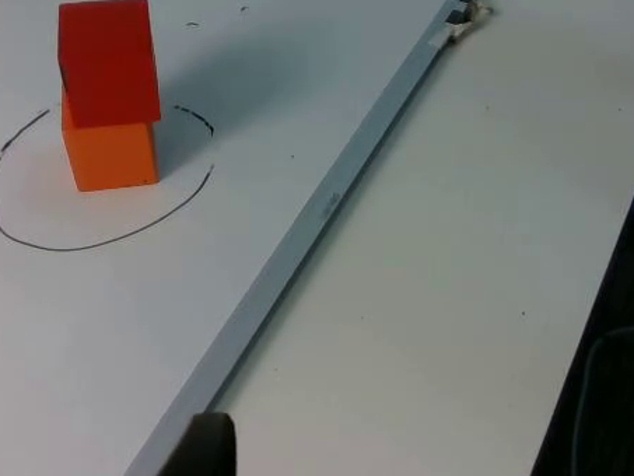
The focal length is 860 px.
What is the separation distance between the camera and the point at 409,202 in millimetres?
526

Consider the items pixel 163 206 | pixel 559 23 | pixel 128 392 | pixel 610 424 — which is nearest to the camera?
pixel 128 392

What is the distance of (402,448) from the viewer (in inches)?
16.61

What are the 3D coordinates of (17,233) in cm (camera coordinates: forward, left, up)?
(49.4, 17.4, 0.3)

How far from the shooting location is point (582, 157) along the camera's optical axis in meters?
0.552

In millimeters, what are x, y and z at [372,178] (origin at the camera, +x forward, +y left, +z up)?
(538, -35, 37)

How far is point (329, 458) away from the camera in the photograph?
418mm

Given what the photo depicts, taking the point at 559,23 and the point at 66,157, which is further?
the point at 559,23

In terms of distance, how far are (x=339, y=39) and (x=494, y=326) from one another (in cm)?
25.6

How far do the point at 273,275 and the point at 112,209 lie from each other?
107mm

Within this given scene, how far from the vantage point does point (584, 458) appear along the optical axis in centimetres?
133.7

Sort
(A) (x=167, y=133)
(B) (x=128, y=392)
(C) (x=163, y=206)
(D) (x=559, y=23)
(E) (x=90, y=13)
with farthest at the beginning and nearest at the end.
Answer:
(D) (x=559, y=23) → (A) (x=167, y=133) → (C) (x=163, y=206) → (E) (x=90, y=13) → (B) (x=128, y=392)

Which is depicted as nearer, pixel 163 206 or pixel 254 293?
pixel 254 293

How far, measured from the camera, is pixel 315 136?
21.81 inches

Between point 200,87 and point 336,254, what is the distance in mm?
165

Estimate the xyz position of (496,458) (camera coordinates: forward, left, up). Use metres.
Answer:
(0.420, -0.086, -0.106)

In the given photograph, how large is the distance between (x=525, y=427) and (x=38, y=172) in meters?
0.319

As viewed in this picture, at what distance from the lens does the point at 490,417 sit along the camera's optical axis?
0.434 m

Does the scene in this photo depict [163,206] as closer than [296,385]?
No

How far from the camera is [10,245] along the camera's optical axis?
48.8 cm

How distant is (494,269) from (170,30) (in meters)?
0.298

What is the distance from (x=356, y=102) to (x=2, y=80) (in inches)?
9.58

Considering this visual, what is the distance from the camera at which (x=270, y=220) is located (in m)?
0.507
